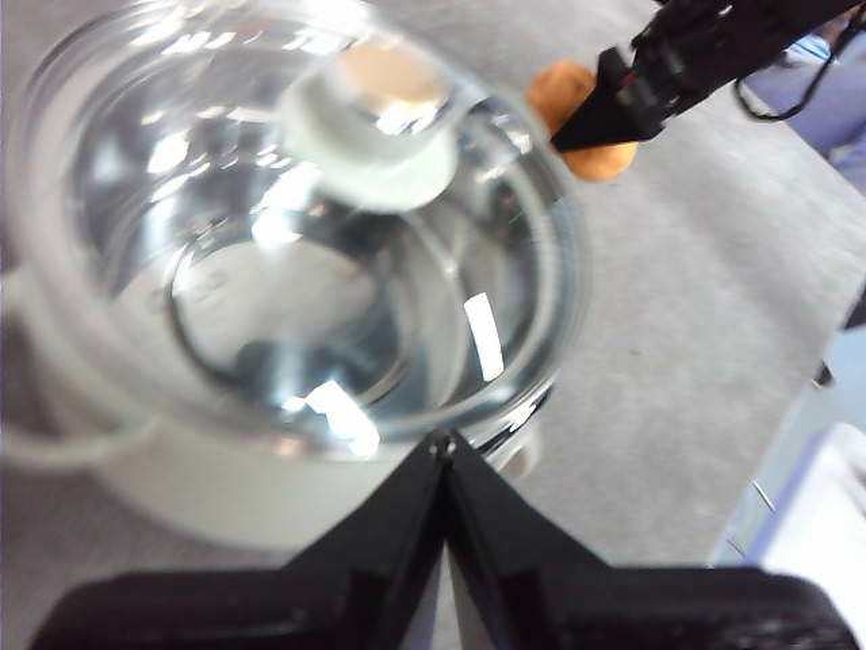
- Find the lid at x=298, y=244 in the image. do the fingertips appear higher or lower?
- The fingertips are lower in the image.
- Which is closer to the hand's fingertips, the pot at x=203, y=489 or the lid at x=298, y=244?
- Should be the pot.
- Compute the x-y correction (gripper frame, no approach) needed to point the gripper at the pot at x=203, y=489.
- You'd move 90 mm left and 67 mm down.
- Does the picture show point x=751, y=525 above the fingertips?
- No.
